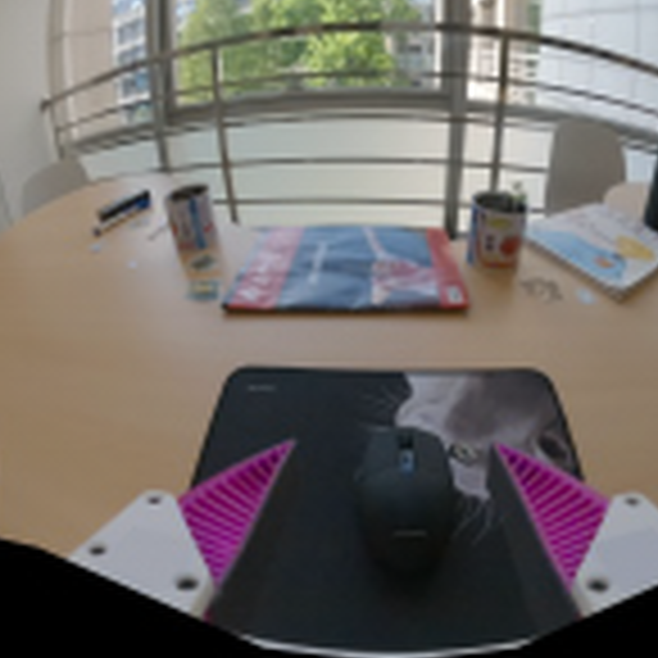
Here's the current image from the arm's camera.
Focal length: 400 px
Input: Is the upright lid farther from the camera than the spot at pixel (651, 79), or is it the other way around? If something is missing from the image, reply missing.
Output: missing
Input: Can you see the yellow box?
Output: no
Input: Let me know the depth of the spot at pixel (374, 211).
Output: approximately 1.868 metres
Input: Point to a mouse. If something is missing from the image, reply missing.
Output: (410, 496)
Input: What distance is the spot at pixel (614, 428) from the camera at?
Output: approximately 0.271 metres
